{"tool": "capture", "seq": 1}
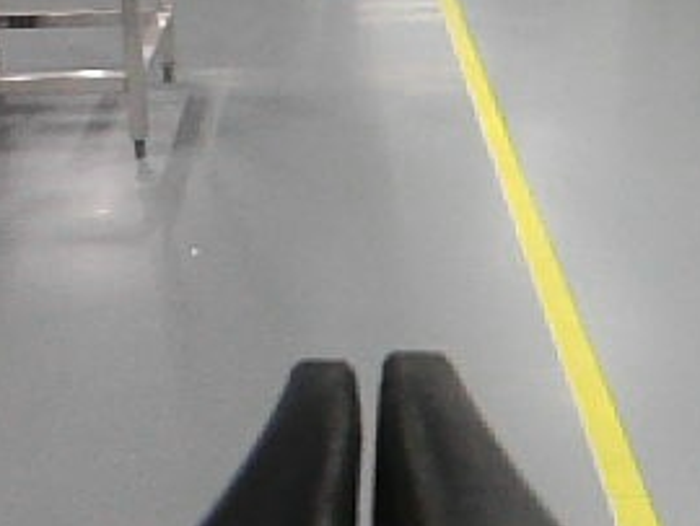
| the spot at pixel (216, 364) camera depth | 2.02 m |
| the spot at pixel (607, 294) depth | 2.20 m |
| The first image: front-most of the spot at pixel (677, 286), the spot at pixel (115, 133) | the spot at pixel (677, 286) |
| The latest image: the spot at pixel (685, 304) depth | 2.17 m |
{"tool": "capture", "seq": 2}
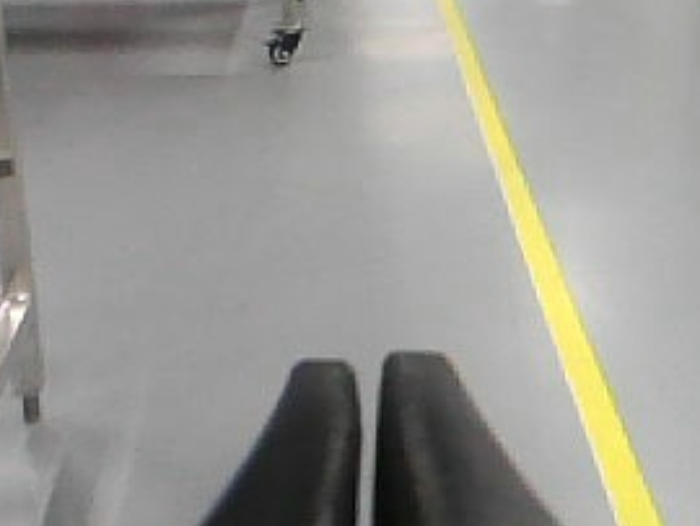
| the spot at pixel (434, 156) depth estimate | 2.76 m |
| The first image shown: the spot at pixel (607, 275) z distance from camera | 2.27 m |
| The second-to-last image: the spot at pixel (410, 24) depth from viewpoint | 3.82 m |
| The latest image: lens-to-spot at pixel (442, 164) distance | 2.73 m |
